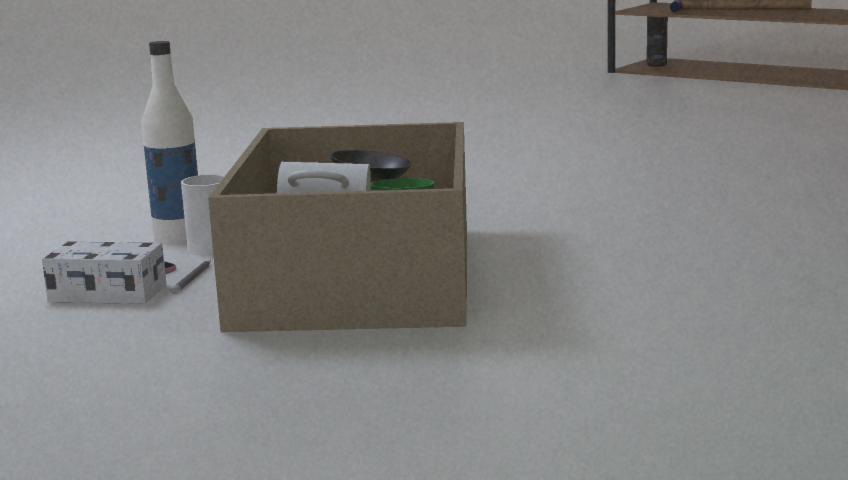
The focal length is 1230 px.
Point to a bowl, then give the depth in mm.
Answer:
(374, 161), 1751 mm

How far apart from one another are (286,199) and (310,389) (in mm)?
246

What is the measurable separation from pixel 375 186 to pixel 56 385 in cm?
48.3

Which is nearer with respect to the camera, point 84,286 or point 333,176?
point 333,176

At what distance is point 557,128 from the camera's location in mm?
2568

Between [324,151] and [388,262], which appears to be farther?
[324,151]

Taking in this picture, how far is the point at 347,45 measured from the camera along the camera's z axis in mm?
3891

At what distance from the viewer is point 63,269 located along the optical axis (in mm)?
1616

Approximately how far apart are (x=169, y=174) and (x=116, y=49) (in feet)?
7.62

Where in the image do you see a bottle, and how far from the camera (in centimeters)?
(167, 149), 182.0 centimeters

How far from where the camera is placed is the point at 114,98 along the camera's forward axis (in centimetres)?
312.1

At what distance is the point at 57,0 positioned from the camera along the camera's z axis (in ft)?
18.74

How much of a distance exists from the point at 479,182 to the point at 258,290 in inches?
29.68

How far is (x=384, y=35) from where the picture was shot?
13.413ft

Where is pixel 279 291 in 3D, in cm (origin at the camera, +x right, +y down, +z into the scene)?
(-17.4, 6.2, 148.5)

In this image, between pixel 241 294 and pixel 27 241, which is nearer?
pixel 241 294

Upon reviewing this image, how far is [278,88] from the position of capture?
317.1 cm

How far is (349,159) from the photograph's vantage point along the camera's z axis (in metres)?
1.74

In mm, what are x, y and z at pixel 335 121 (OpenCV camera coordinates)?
(-196, -262, 2729)
